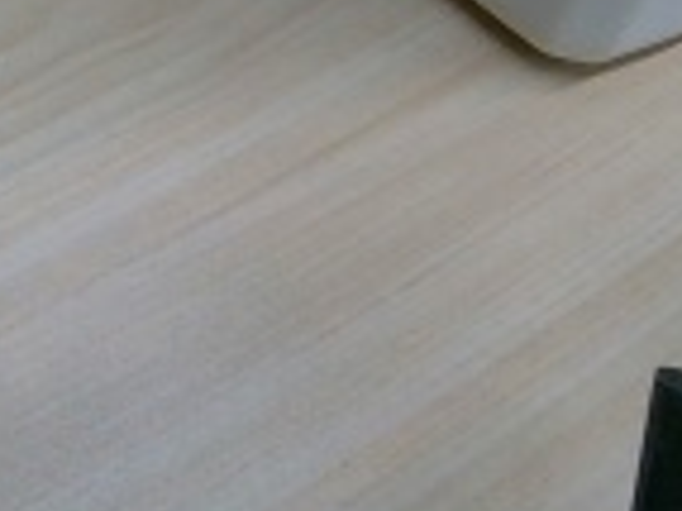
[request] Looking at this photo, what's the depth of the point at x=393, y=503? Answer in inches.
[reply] Maybe 5.6 in.
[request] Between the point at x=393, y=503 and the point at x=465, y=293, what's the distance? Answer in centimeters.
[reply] approx 3.9 cm
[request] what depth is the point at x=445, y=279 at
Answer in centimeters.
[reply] Estimated at 16.8 cm.
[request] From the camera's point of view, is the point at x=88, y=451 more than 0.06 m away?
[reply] yes
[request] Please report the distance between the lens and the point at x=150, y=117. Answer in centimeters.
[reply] The point at x=150, y=117 sits about 17.6 cm away.
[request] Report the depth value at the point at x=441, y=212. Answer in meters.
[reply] The camera is 0.176 m from the point at x=441, y=212.
